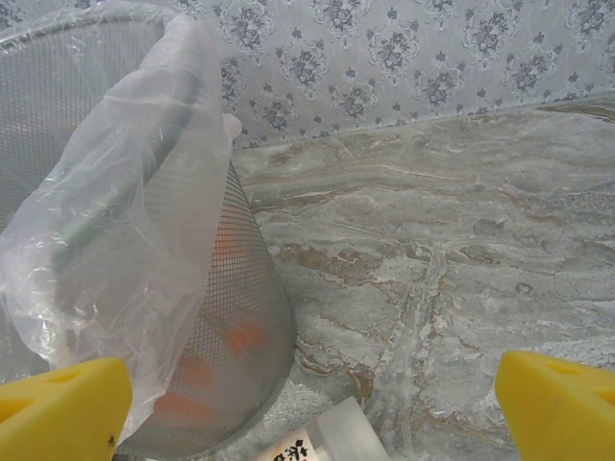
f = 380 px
What's the planar correction from the current tool axis to the bottle @ (340, 436), in centimeters?
=> right: 2.2, down: 17.7
What is the forward (approach-axis) distance from the jaw tips to the bottle @ (340, 436), in centimeters?
=> 11.0
